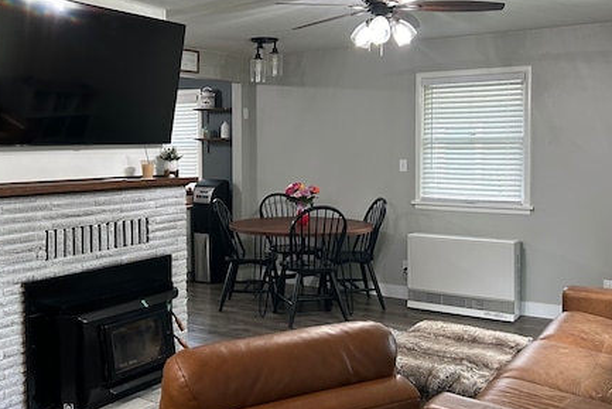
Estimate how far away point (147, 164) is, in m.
4.24
